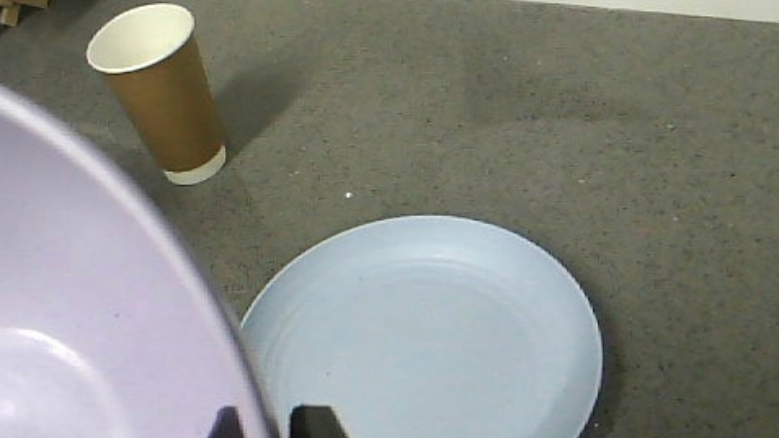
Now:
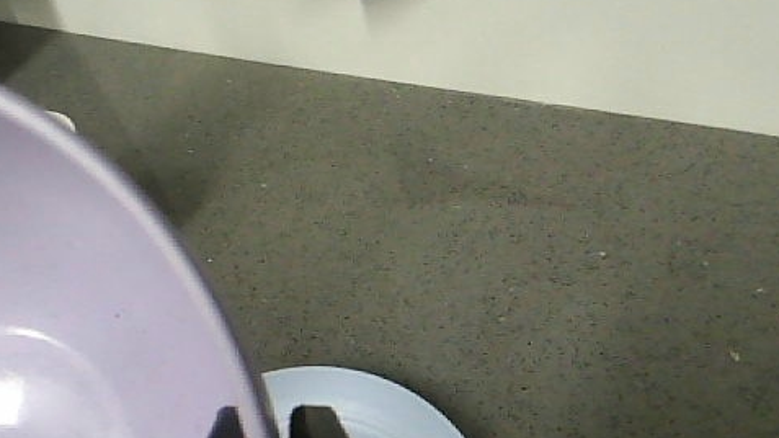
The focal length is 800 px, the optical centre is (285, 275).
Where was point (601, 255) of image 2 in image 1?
[670, 131]
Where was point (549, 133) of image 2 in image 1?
[616, 35]
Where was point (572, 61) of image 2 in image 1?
out of view
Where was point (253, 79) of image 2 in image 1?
[330, 1]
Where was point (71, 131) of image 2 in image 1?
moved
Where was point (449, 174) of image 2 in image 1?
[524, 71]
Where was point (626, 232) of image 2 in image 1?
[692, 112]
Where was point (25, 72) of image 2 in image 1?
[107, 3]
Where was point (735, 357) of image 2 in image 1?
out of view
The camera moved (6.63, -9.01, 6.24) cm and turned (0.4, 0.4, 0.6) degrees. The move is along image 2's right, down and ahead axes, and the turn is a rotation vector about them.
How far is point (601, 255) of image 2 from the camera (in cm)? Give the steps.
Match in image 1: (670, 131)
Lens distortion: small
Corrected for the turn = (670, 131) rotated by (-0.4, -0.4, -0.6) degrees = (661, 133)
Shift in y = 133 - 255 = -122 px
Pixels from centre = 133 - 275 = -142 px
Depth = (focal length × move down - pixels from centre × move ahead) / shift = (800 × (-9.01) - (-142) × 6.24) / (-122) = (-7208 - (-886.08)) / (-122) = -6321.92 / (-122) = 51.8 cm
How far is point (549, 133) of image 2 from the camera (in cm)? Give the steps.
Match in image 1: (616, 35)
Lens distortion: small
Corrected for the turn = (616, 35) rotated by (-0.4, -0.4, -0.6) degrees = (606, 38)
Shift in y = 38 - 133 = -95 px
Pixels from centre = 38 - 275 = -237 px
Depth = (focal length × move down - pixels from centre × move ahead) / shift = (800 × (-9.01) - (-237) × 6.24) / (-95) = (-7208 - (-1478.88)) / (-95) = -5729.12 / (-95) = 60.3 cm
